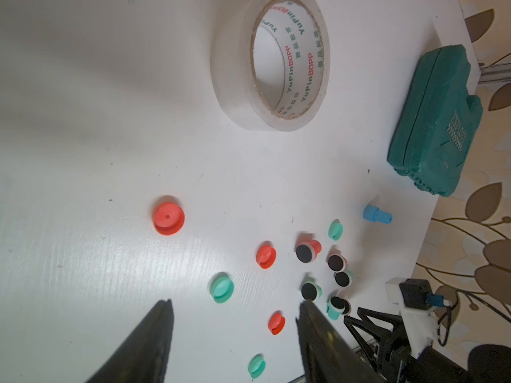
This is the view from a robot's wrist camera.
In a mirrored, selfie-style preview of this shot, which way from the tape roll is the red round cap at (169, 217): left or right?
Right.

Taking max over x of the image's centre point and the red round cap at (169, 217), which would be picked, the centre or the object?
The centre.

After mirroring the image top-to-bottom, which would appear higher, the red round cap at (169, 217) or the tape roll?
The red round cap.

